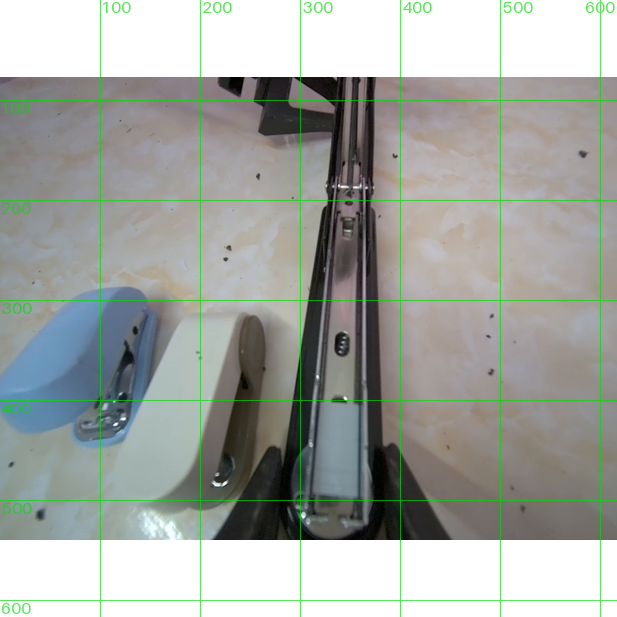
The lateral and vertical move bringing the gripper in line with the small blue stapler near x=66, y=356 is 89 mm left and 34 mm up.
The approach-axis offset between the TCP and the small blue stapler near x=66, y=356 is 13 mm.
